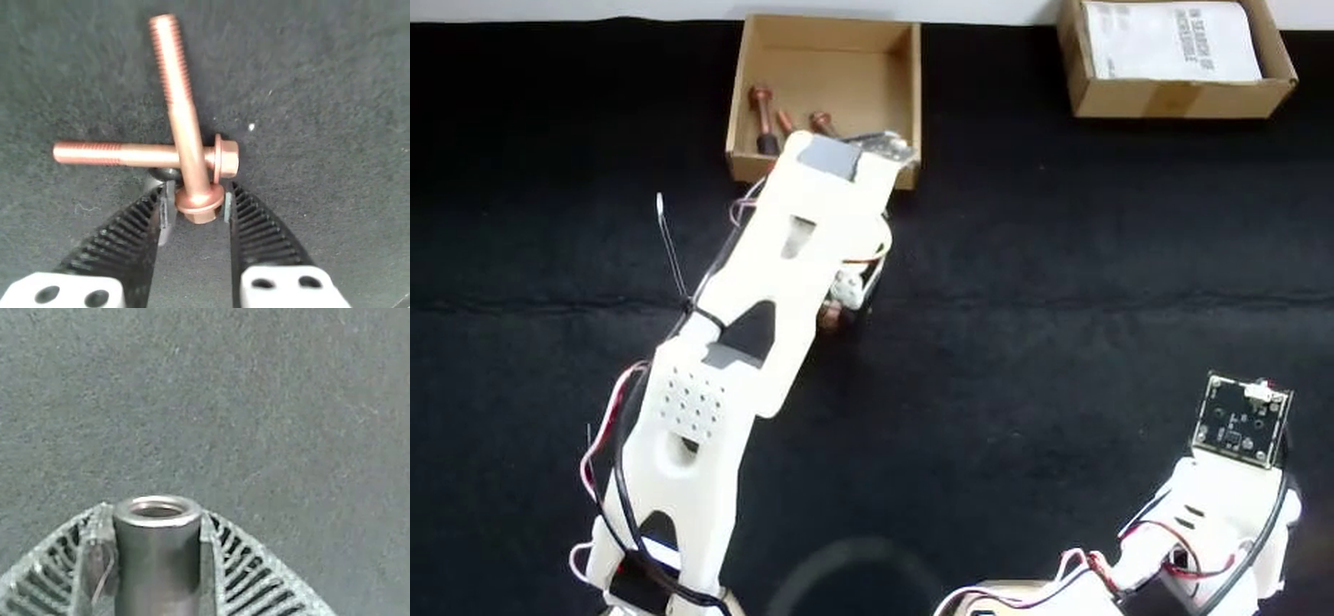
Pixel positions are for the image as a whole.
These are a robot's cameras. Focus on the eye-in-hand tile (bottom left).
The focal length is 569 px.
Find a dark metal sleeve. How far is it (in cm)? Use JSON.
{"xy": [158, 583], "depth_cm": 12.5}
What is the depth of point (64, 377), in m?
0.228
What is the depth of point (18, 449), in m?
0.207
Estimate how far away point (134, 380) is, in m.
0.245
